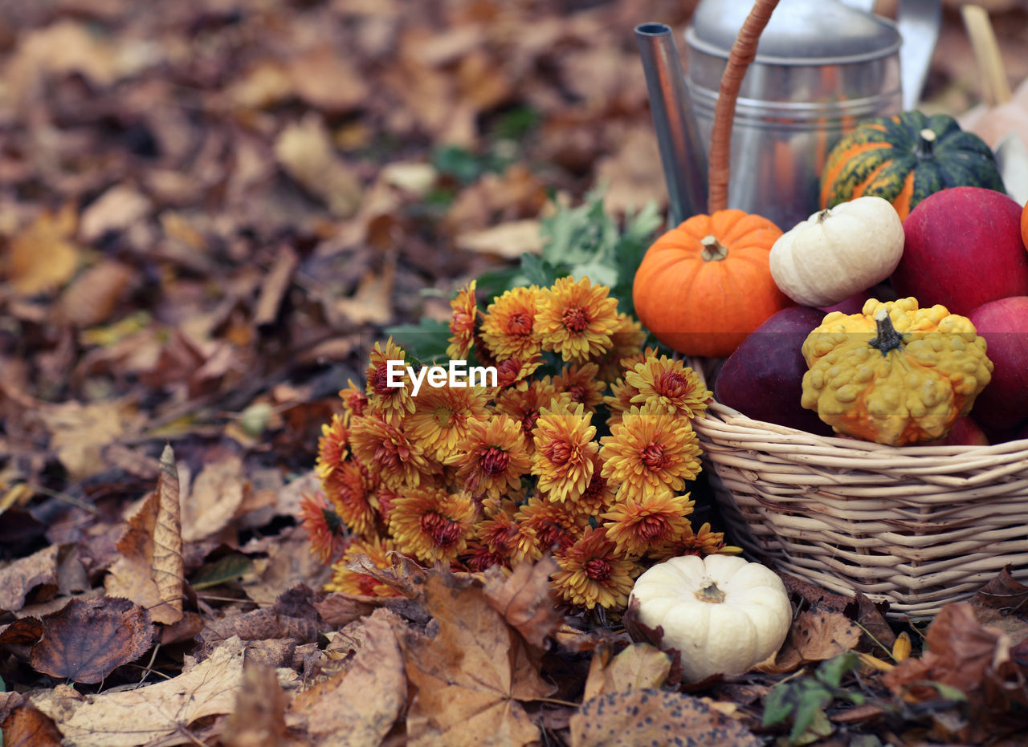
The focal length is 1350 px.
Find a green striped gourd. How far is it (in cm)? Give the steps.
Position in the image: (906, 160)
Edge pixels: (826, 168), (992, 154)
Span in pixels = sqrt((992 - 826)**2 + (168 - 154)**2) = 167 px
Physical span ~ 10.4 cm
Depth = focal length * physical span / span in pixels = 1350 * 10.4 / 167 = 84.1 cm
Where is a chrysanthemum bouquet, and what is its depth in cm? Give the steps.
Position in the image: (517, 449)
Edge pixels: (304, 501), (702, 412)
Span in pixels = sqrt((702 - 304)**2 + (501 - 412)**2) = 408 px
Physical span ~ 21.9 cm
Depth = focal length * physical span / span in pixels = 1350 * 21.9 / 408 = 72.5 cm
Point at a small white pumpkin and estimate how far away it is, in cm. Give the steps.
Position in the image: (715, 612)
Edge pixels: (630, 594), (789, 627)
Span in pixels = sqrt((789 - 630)**2 + (627 - 594)**2) = 162 px
Physical span ~ 8.1 cm
Depth = focal length * physical span / span in pixels = 1350 * 8.1 / 162 = 67.5 cm
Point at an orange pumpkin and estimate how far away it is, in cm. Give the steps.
Position in the image: (708, 284)
Edge pixels: (655, 335), (774, 224)
Span in pixels = sqrt((774 - 655)**2 + (335 - 224)**2) = 163 px
Physical span ~ 9.5 cm
Depth = focal length * physical span / span in pixels = 1350 * 9.5 / 163 = 78.7 cm
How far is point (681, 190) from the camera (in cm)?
89.1
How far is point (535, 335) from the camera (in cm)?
73.3
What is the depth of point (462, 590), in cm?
66.2
